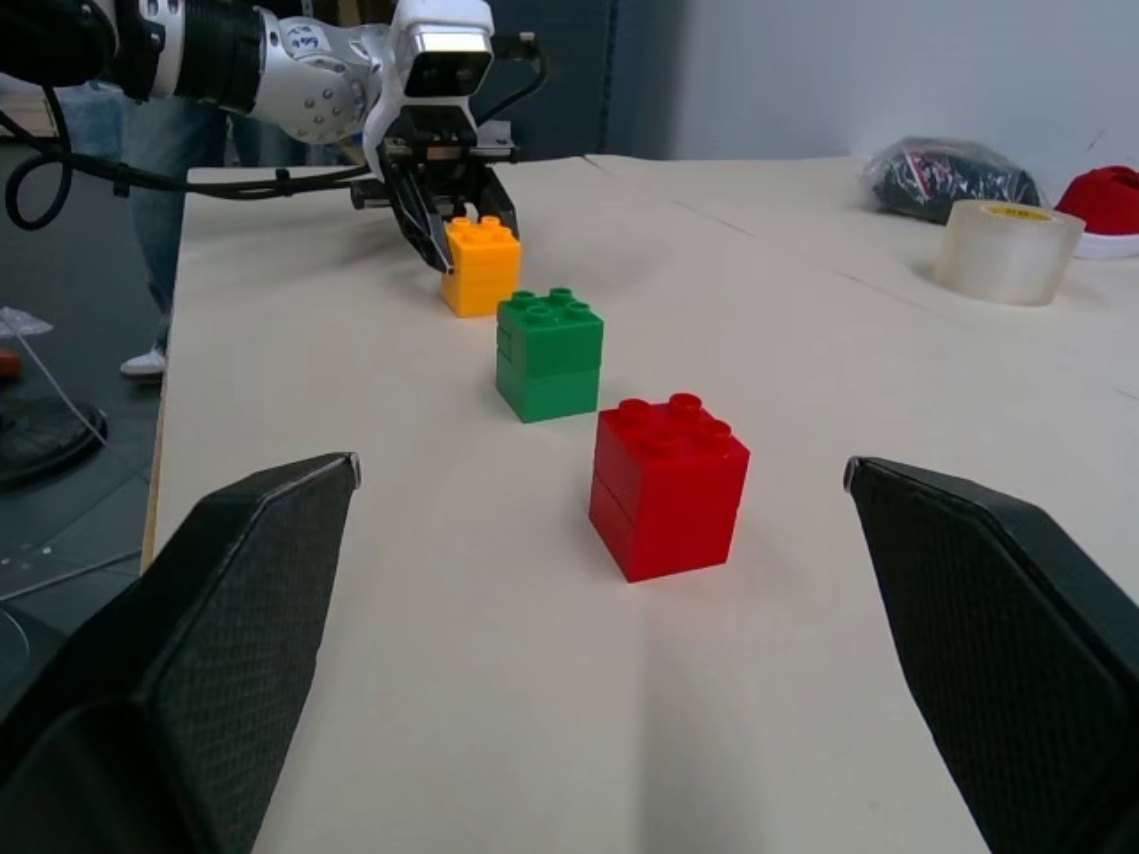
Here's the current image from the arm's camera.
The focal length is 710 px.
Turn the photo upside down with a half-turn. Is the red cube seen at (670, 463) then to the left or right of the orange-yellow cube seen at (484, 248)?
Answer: Left.
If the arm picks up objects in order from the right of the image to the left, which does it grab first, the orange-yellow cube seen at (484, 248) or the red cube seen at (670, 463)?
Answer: The red cube.
